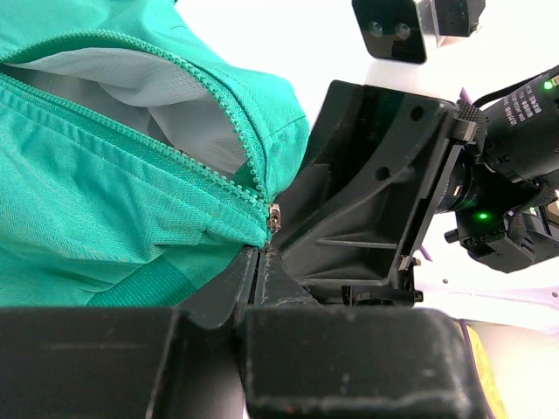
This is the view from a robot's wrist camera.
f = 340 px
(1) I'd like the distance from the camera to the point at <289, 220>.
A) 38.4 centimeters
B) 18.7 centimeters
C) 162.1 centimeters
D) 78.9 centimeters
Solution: B
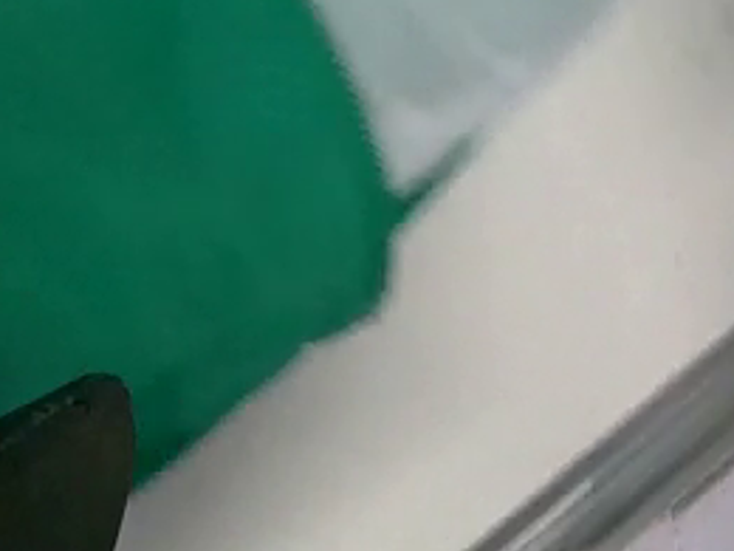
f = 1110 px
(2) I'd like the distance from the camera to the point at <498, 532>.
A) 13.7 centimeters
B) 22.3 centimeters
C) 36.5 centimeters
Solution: C
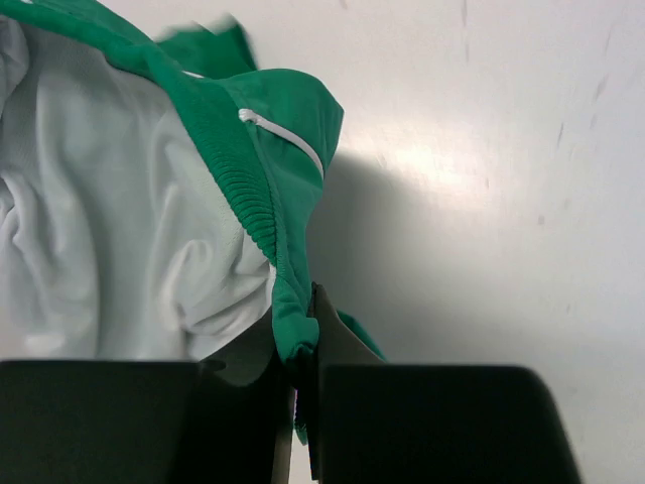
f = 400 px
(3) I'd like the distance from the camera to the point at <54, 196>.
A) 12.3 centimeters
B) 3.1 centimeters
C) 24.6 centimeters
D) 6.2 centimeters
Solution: C
